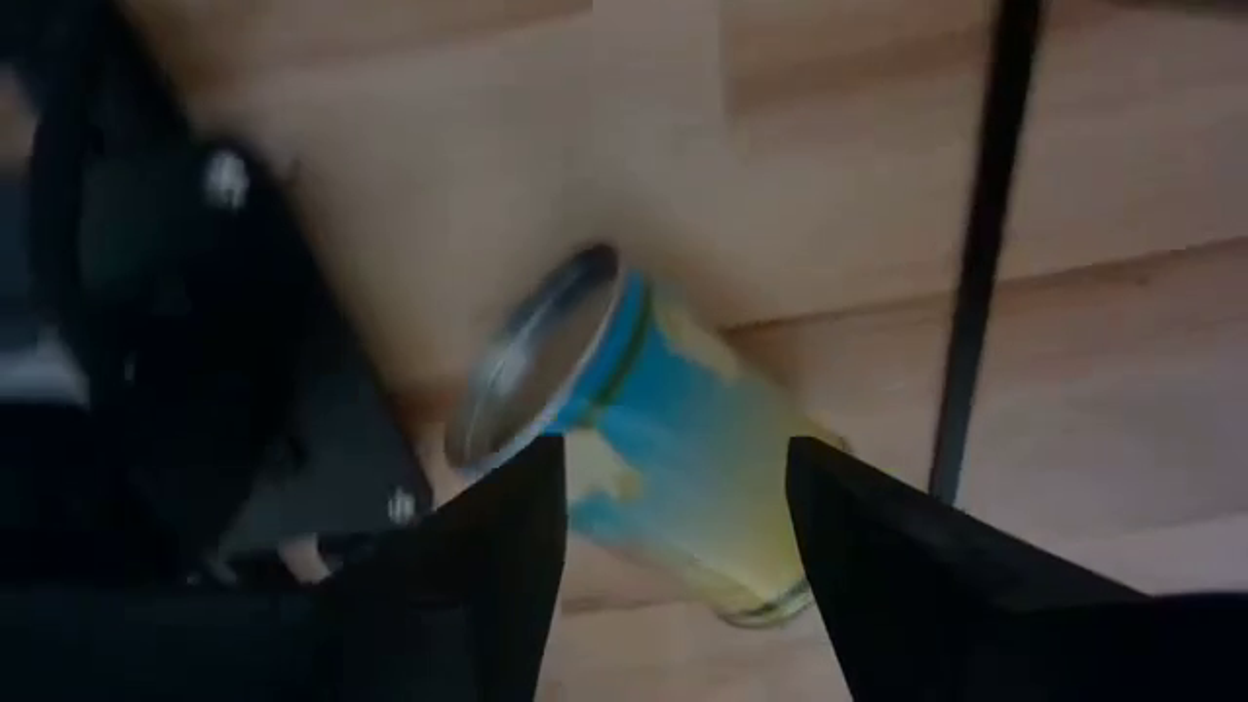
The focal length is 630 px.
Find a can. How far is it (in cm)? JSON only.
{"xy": [605, 371], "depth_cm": 14.9}
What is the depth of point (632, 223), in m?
0.179
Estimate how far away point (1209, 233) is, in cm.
19.5
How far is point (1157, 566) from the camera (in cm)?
30.0
